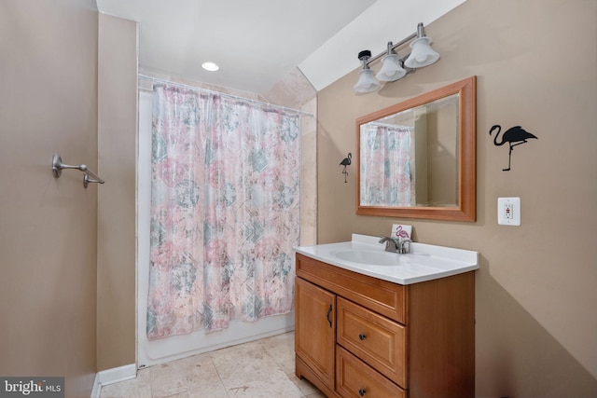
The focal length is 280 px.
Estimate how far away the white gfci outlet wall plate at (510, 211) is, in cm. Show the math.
Edge pixels: (509, 197), (509, 225)
Physical size ≈ 12.3 cm
Size in the image = 225 − 197 = 28 px
Distance = focal length × physical size ÷ size in the image = 280 × 12.3 ÷ 28 = 123.0 cm
